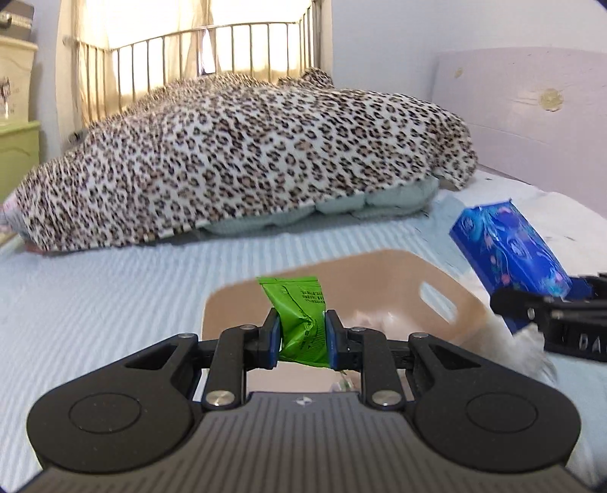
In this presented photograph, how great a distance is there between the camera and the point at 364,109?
26.01 inches

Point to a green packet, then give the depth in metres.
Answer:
(301, 317), 0.138 metres

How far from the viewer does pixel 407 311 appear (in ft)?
1.379

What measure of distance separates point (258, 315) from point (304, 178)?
0.395m

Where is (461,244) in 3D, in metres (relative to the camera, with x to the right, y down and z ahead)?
(0.115, -0.002, 0.186)

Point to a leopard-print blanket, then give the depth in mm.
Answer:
(246,159), 630 mm

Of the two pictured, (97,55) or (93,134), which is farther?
(97,55)

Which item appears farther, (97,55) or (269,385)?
(97,55)

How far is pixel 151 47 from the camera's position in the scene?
138.3 cm

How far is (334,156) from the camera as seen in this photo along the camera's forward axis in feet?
2.181

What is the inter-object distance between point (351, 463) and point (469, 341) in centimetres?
26.2

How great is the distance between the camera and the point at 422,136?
671mm

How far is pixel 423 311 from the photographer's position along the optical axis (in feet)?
1.268

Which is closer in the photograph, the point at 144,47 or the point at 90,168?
the point at 90,168

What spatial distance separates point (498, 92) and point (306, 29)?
1137mm

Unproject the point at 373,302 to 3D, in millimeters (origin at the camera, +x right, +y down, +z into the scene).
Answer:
(108, 88, 437)

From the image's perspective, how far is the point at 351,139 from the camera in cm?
66.1

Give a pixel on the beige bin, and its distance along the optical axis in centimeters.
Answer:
(382, 280), 42.8 centimeters

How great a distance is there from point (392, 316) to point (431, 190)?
20.29 inches

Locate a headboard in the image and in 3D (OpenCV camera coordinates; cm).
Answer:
(532, 113), at (82.1, -48.3, 68.9)

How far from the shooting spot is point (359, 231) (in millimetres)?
716

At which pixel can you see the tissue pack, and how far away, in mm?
(508, 250), 150 mm
